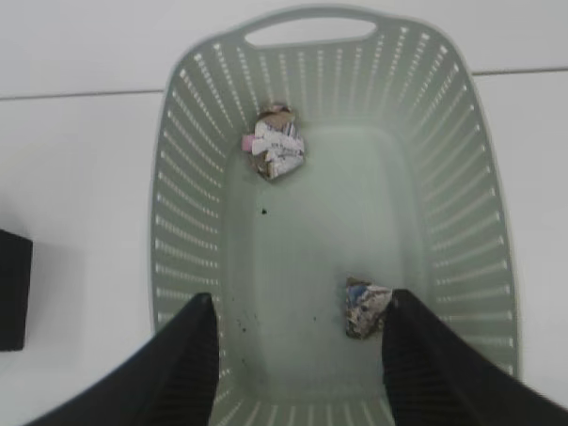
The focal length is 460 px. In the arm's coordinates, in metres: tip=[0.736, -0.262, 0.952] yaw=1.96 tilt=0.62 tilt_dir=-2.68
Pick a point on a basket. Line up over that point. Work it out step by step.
Basket: at (391, 204)
Where the gripper would land: (307, 300)
Error right in the picture: about 0.055 m
Error up in the picture: about 0.061 m
Picture right, in the arm's axes = (cos(yaw), sin(yaw)) = (cos(1.96), sin(1.96)) = (-0.379, 0.925)
Picture up, in the arm's axes = (-sin(yaw), cos(yaw)) = (-0.925, -0.379)
Move = error right * picture right + error up * picture up = 0.055 * (-0.379, 0.925) + 0.061 * (-0.925, -0.379) = (-0.077, 0.028) m
New position = tip + move = (0.736, -0.262) + (-0.077, 0.028) = (0.659, -0.234) m
Distance to move = sqrt((-0.077)^2 + 0.028^2) = 0.082 m
Lined up already (within 0.02 m)? 0.082 >= 0.02, so no
